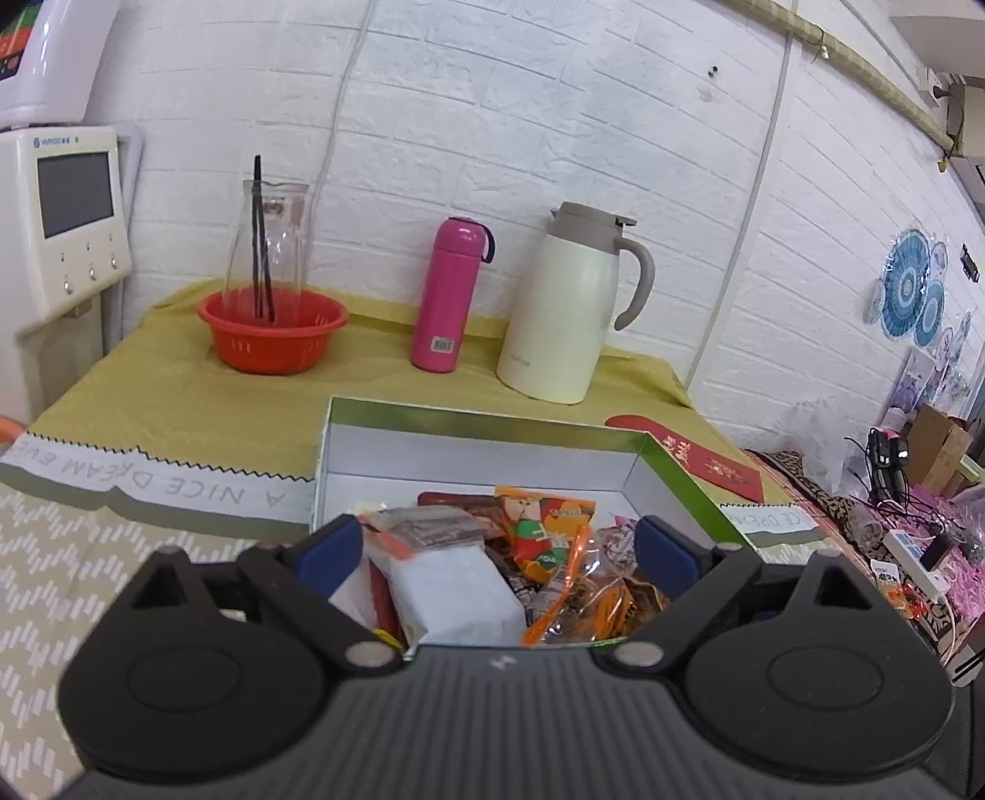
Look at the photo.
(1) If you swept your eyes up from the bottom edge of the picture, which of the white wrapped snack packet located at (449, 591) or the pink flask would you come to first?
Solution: the white wrapped snack packet
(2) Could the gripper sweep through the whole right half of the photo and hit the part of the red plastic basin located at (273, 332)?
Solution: no
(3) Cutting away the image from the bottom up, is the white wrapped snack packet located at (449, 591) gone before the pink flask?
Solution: yes
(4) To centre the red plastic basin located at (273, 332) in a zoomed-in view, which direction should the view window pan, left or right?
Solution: left
